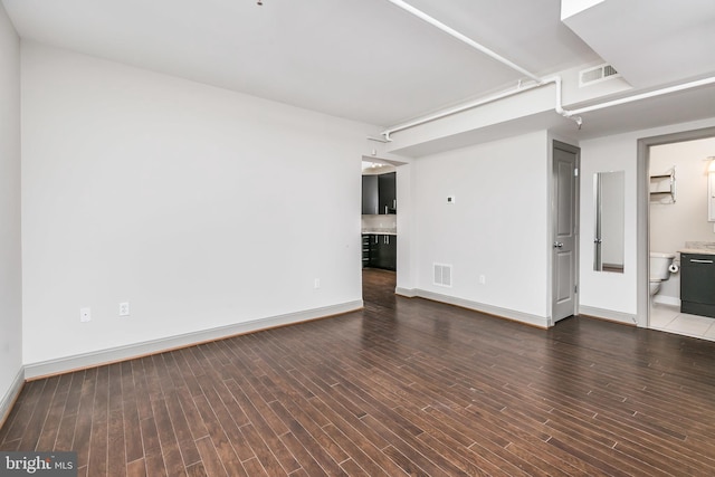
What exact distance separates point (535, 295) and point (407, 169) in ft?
9.13

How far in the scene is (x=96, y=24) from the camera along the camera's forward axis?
2.46 m

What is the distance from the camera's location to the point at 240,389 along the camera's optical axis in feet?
8.41

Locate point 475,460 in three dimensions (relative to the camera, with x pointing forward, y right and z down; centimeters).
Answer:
(178, 62, 118)

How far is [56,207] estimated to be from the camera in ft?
9.15

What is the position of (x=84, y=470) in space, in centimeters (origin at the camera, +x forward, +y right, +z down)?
(170, -138, 118)

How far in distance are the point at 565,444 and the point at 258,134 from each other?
391 cm

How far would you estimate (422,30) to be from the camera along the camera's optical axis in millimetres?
2545

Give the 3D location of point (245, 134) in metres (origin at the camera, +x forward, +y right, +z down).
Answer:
(3.83, -1.28, -1.18)

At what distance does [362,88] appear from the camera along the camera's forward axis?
3.64 metres

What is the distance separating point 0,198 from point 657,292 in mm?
7482

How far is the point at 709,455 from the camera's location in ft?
5.90

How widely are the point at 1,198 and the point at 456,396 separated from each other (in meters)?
3.37

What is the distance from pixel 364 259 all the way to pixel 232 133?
18.2ft

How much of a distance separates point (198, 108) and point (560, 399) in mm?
4143

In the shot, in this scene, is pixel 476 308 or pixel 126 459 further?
pixel 476 308

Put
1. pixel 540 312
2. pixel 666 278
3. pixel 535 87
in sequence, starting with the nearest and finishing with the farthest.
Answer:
1. pixel 535 87
2. pixel 540 312
3. pixel 666 278

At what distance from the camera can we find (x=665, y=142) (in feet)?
12.6

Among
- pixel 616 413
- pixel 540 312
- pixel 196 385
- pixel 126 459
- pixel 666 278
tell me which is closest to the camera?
pixel 126 459

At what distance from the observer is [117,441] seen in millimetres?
1940

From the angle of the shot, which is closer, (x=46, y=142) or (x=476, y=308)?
(x=46, y=142)

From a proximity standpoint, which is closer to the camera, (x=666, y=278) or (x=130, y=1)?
(x=130, y=1)

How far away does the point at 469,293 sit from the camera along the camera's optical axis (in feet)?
16.2
